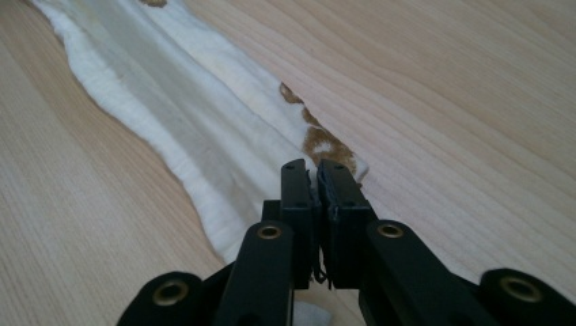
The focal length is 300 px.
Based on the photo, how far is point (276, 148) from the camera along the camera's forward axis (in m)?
0.129

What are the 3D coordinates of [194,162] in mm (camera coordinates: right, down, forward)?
(-44, 0, 141)

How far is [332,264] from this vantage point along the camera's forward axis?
0.076m

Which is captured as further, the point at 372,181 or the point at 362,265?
the point at 372,181

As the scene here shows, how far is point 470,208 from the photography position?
0.139 m

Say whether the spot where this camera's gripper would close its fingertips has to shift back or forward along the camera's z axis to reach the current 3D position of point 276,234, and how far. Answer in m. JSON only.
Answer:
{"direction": "back", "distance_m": 0.044}

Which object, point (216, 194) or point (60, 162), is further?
point (60, 162)

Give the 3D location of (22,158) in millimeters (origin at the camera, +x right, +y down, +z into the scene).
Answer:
(-140, -2, 154)

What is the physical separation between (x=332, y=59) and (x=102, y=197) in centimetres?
14.9

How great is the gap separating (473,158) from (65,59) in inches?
9.77

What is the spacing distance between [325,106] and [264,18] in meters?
0.084

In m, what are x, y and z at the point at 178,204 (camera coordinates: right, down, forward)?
(-0.052, 0.020, 0.142)

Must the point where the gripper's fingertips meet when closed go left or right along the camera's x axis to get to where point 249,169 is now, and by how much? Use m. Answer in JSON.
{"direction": "left", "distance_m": 0.026}

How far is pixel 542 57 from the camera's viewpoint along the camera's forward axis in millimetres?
182

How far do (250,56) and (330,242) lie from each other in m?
0.144

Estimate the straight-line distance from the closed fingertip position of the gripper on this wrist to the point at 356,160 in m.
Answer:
0.040

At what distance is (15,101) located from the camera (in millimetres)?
172

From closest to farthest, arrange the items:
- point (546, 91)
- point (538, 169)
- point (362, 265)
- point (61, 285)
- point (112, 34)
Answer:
point (362, 265), point (61, 285), point (538, 169), point (546, 91), point (112, 34)

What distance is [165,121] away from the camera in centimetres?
16.0

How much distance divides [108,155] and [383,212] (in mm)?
143

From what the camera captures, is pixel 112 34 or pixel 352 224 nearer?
pixel 352 224

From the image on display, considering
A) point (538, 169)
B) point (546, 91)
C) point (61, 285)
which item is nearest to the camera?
point (61, 285)

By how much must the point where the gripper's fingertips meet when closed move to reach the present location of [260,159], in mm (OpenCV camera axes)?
(-21, -8, 19)

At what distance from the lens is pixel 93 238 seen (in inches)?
5.30

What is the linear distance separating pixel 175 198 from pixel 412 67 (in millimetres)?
155

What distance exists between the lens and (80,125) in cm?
16.3

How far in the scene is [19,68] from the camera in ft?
0.602
